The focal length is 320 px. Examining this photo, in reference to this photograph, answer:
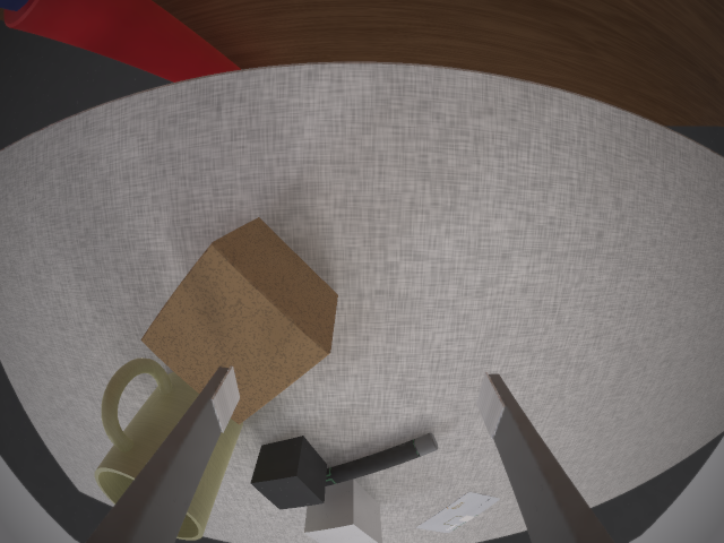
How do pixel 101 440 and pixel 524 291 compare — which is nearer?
pixel 524 291

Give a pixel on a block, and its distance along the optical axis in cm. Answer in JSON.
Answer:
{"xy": [291, 474], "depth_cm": 18.8}

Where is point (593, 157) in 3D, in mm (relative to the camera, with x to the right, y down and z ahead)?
(151, -74, 162)

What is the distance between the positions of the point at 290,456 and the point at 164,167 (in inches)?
8.44

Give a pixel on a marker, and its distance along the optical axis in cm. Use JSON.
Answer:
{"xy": [381, 459], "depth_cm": 21.8}

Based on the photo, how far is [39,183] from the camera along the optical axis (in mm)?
156

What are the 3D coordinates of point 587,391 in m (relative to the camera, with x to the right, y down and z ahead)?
(0.201, 0.107, 0.222)

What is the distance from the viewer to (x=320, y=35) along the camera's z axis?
50.8cm

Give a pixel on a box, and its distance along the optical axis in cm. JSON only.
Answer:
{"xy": [247, 317], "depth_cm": 12.0}

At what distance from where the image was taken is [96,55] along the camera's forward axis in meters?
0.669

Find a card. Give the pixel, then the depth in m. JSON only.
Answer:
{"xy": [458, 513], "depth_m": 0.270}

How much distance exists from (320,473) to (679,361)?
39.4cm

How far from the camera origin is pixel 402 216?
0.174 metres

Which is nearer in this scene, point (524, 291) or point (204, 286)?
point (204, 286)

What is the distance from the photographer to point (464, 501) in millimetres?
263

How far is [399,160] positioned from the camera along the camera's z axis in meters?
0.164

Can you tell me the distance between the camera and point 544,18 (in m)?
0.343

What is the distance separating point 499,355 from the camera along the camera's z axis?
0.670ft

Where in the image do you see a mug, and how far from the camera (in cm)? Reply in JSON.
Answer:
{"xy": [152, 434], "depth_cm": 14.1}

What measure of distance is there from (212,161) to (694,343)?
1.608 feet

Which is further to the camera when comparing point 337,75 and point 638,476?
point 638,476

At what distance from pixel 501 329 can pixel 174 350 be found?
192 mm
